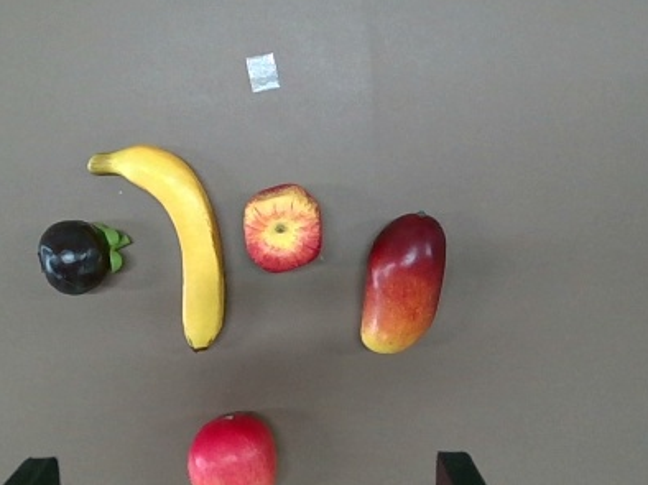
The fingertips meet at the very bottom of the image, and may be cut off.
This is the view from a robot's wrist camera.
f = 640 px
In 3D, how far are the fingertips from the apple at (x=282, y=214)?
Around 34.3 centimeters, I'd say.
How much should the claw move across and up or down to aim at the dark-red mango-like fruit at (x=407, y=258)?
You'd go 10.1 centimeters right and 0.8 centimeters up.
How much should the end effector move right or left, up or down, and forward or back to get to the long yellow banana?
I'd say 10.8 centimeters left, 8.0 centimeters up and 37.0 centimeters forward.
How far forward is the dark-red mango-like fruit at (x=407, y=258), measured from the fingertips along where the gripper points?
The dark-red mango-like fruit at (x=407, y=258) is 34.7 centimeters ahead.
